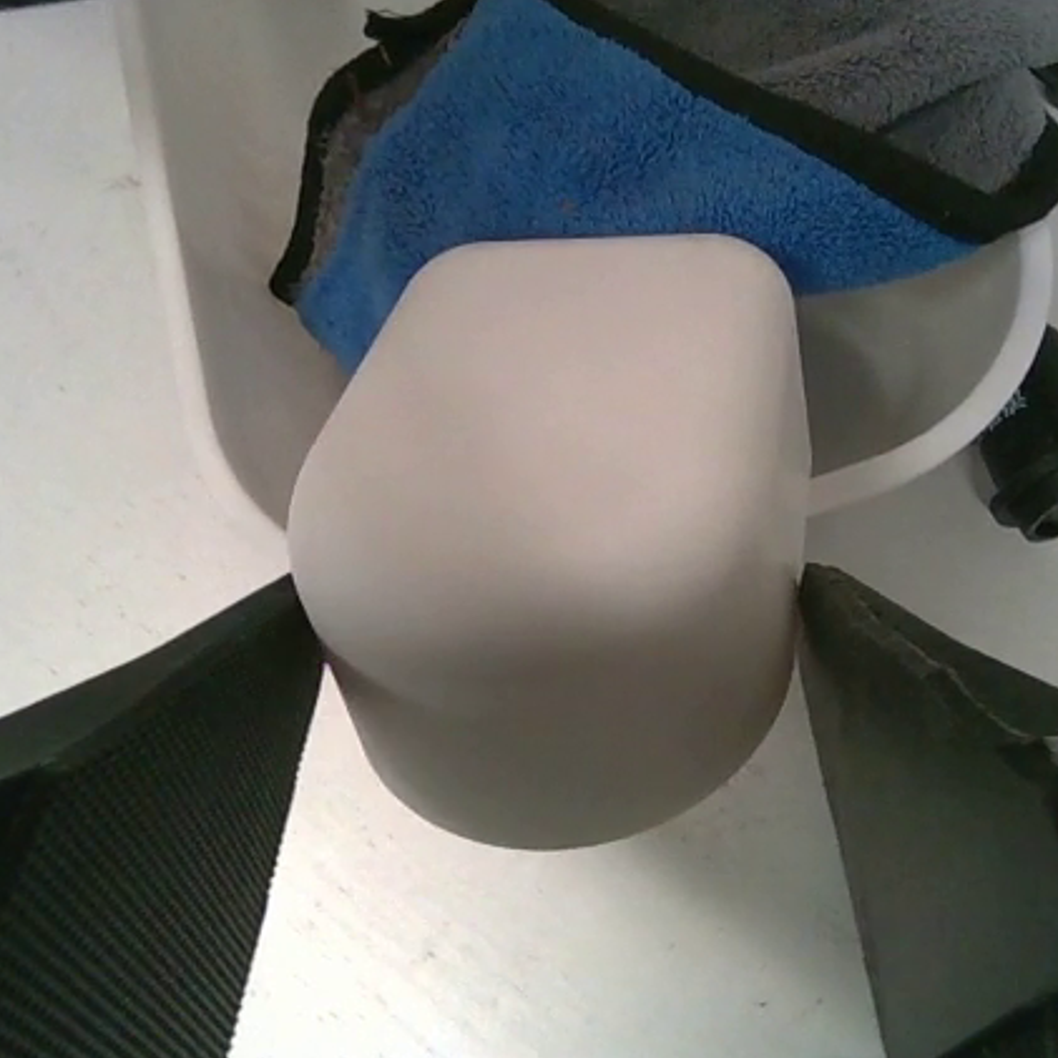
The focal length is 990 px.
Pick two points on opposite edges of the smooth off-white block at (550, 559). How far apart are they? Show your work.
Physical size ~ 8.7 cm
Opposite edges: (550, 242), (550, 848)
Size in pixels = 848 - 242 = 606 px
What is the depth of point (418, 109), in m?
0.203
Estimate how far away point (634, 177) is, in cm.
18.1
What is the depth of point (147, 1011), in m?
0.088
